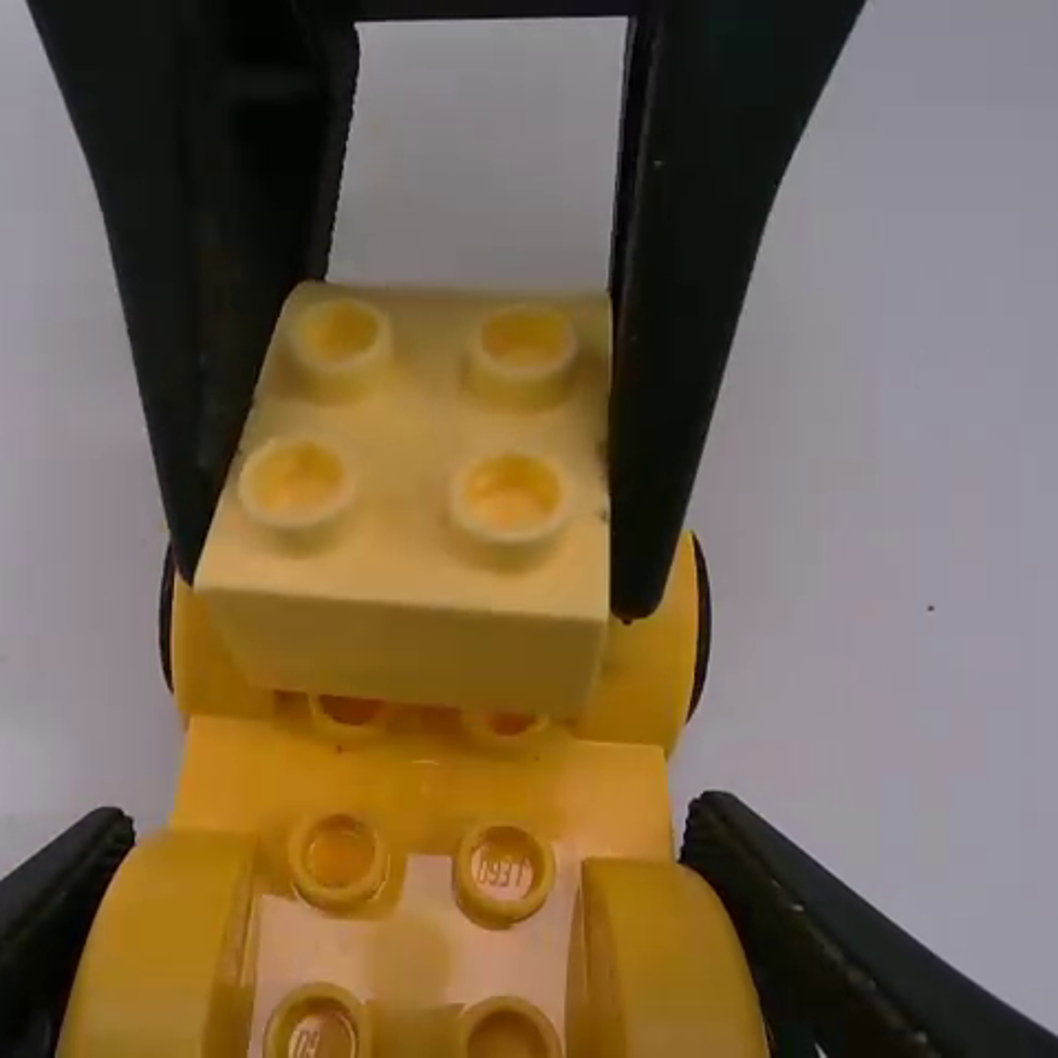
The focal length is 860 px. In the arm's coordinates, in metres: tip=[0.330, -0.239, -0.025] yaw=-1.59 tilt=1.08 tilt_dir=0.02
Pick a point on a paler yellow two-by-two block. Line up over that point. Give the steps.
Paler yellow two-by-two block: pixel (406, 494)
Where the gripper would land: (408, 849)
Error right in the picture ≈ 0.004 m
Error up in the picture ≈ 0.018 m
Picture right, in the arm's axes = (cos(yaw), sin(yaw)) = (cos(-1.59), sin(-1.59)) = (-0.019, -1.000)
Picture up, in the arm's axes = (-sin(yaw), cos(yaw)) = (1.000, -0.019)
Move = error right · picture right + error up · picture up = 0.004 · (-0.019, -1.000) + 0.018 · (1.000, -0.019) = (0.018, -0.004) m
New position = tip + move = (0.330, -0.239) + (0.018, -0.004) = (0.348, -0.243) m
Distance to move = √(0.018² + (-0.004)²) = 0.018 m
Lined up before moving (within 0.02 m)? 0.018 < 0.02, so yes
